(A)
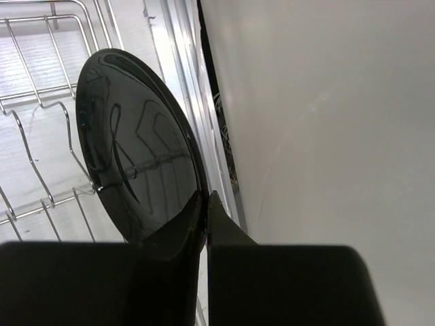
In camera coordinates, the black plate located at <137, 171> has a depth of 0.191 meters.
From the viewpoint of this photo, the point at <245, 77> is 0.345 meters away.
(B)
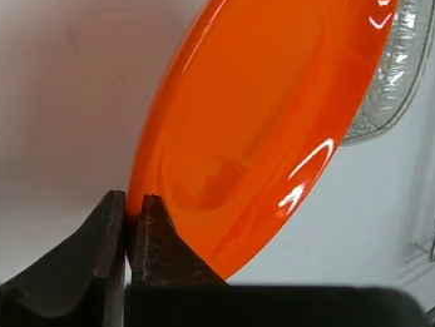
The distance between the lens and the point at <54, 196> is 0.233 meters.
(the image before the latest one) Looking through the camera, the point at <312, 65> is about 0.249 meters away.
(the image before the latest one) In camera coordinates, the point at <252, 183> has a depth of 0.410 meters.
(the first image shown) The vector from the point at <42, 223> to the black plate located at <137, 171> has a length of 0.174 meters.
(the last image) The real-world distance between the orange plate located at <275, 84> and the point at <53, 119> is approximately 0.102 meters.
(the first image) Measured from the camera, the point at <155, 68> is 0.325 meters away.
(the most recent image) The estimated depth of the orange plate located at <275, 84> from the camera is 0.189 meters.
